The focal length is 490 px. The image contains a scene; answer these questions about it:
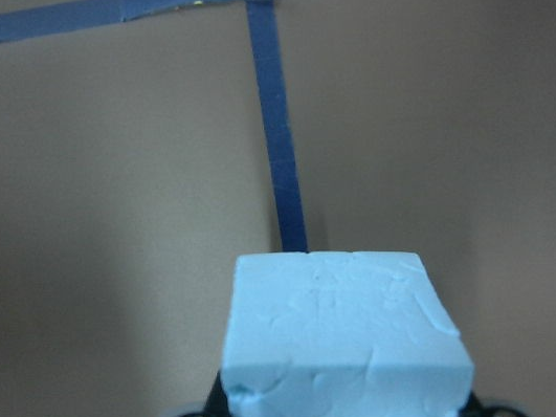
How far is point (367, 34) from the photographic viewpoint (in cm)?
17.4

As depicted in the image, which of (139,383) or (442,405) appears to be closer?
(442,405)

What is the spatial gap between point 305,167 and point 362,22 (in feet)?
0.19

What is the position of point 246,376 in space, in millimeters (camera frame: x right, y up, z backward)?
(-7, -39, -114)

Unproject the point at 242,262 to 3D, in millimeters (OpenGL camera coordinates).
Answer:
(-12, -18, -159)

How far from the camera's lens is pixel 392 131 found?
182 mm

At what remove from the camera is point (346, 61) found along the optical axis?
0.580 feet

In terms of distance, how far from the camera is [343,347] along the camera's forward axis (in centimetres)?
11.9

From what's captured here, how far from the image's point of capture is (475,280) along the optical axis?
0.19 meters

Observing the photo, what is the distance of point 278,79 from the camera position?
180mm

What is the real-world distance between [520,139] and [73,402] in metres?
0.21

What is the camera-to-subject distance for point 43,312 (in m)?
0.21

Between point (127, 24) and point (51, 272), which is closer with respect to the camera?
point (127, 24)

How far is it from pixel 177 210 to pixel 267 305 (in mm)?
73

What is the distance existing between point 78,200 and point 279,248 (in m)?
0.08

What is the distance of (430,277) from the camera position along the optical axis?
0.19 m

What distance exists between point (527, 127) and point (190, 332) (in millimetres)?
156

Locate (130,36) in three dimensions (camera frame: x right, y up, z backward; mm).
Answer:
(-54, 63, -179)

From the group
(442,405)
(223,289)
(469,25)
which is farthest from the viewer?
(223,289)

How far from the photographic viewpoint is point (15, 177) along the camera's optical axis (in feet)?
0.64

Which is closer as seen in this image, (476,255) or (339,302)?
(339,302)

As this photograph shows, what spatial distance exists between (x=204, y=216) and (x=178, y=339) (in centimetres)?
5.5

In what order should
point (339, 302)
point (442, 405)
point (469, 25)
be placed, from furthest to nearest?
point (469, 25)
point (339, 302)
point (442, 405)
